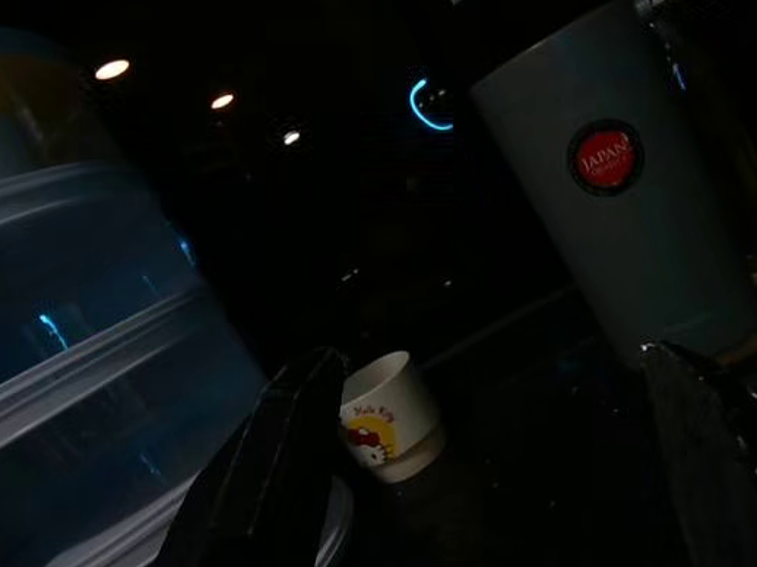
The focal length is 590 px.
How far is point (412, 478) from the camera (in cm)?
48.3
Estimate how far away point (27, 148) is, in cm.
36.5
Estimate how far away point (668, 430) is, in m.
0.099
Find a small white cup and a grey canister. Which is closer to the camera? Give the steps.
Small white cup: pixel (387, 415), depth ~ 47.1 cm
Grey canister: pixel (627, 202), depth ~ 38.7 cm
Comparison: 38.7 < 47.1
Closer: grey canister
